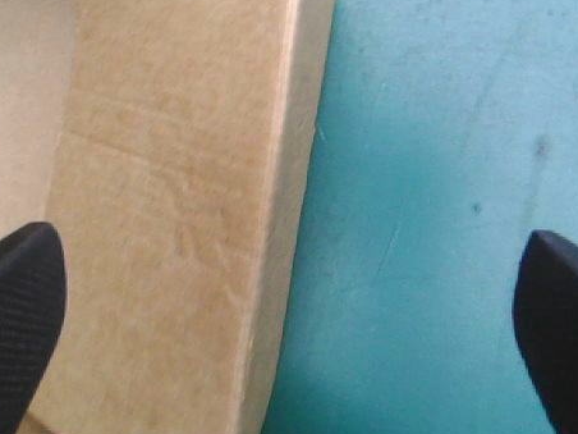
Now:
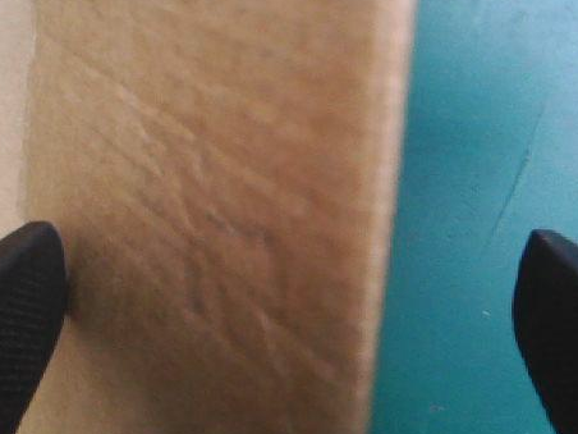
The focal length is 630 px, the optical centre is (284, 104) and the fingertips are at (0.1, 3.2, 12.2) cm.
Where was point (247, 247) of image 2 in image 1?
[211, 217]
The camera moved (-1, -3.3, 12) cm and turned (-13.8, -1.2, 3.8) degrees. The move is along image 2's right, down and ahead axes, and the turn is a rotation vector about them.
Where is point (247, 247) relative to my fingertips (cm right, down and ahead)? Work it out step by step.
In image 1: (211, 217)
Lens distortion: small
Corrected for the turn = (211, 217) rotated by (13.8, 1.2, -3.8) degrees = (228, 68)
Disparity in y = 68 - 247 = -179 px
Pixels from centre = 68 - 104 = -36 px
Depth = (focal length × move down - pixels from centre × move ahead) / disparity = (630 × (-3.3) - (-36) × 12) / (-179) = (-2079 - (-432)) / (-179) = -1647 / (-179) = 9.2 cm
Right of the camera = (x - centre x) × depth / focal length = (247 - 284) × 9.2 / 630 = -0.5 cm
Down from the camera = (y - centre y) × depth / focal length = (247 - 104) × 9.2 / 630 = 2.1 cm
From the fingertips = (right, down, depth) - fingertips = (-0.5, 2.1, 9.2) - (0.1, 3.2, 12.2) = (-0.6, -1.1, -3.0) cm
Between the fingers? no
